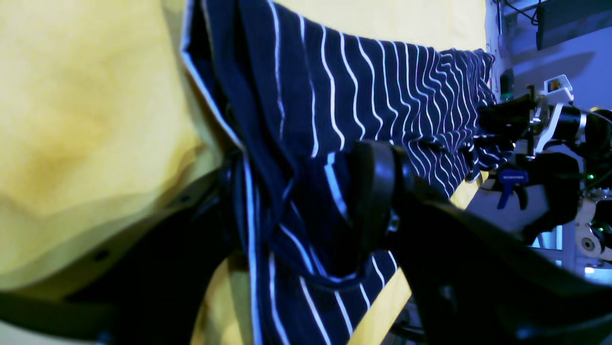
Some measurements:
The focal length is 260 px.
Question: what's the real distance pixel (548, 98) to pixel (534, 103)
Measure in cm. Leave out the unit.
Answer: 2.3

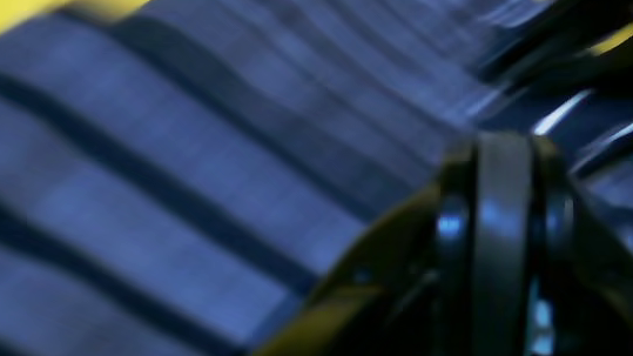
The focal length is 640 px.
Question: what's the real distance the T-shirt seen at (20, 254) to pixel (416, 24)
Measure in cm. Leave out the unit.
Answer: 17.5

